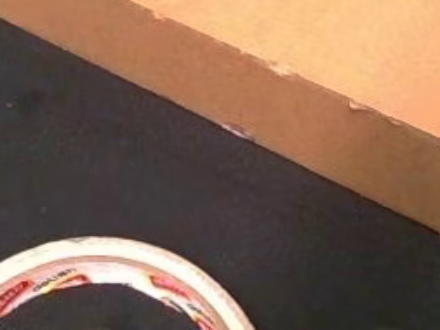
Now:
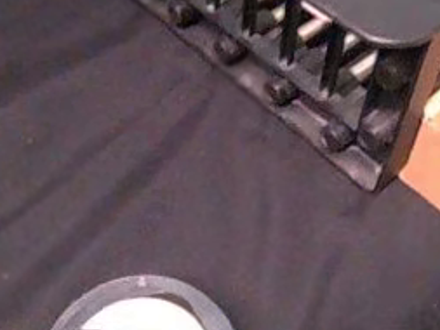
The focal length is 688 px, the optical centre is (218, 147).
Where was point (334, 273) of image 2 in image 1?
out of view
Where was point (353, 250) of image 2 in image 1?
out of view
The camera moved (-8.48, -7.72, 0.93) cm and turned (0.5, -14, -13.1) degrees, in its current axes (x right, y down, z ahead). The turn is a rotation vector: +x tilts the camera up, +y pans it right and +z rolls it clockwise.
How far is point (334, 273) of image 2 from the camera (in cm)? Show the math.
Match in image 1: out of view, so can't triangulate
Estimated depth ≈ 24.4 cm
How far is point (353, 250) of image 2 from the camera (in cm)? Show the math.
Match in image 1: out of view, so can't triangulate
Estimated depth ≈ 25.0 cm
